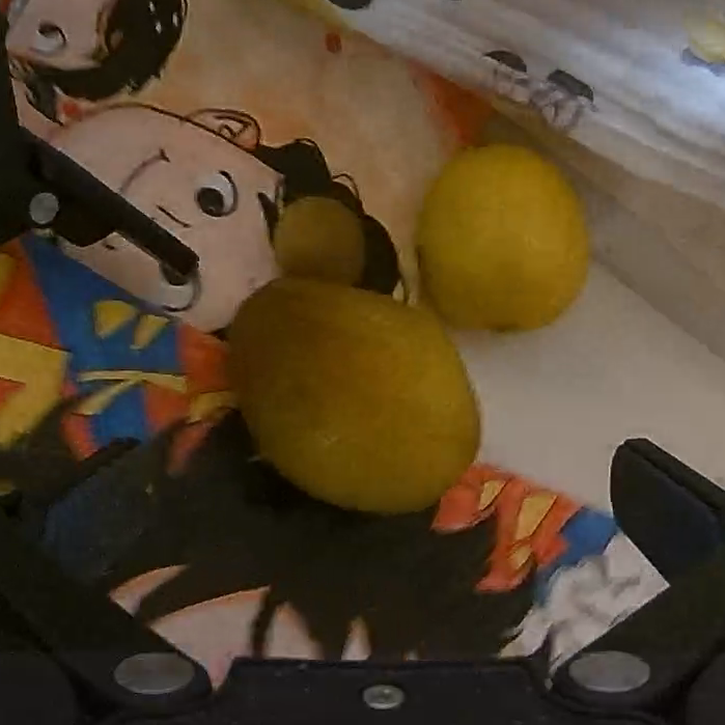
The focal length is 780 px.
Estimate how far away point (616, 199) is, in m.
0.28
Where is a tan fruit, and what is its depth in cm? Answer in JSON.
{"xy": [354, 392], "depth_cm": 18.0}
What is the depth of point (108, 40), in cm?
24.2
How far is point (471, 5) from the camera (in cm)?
22.2
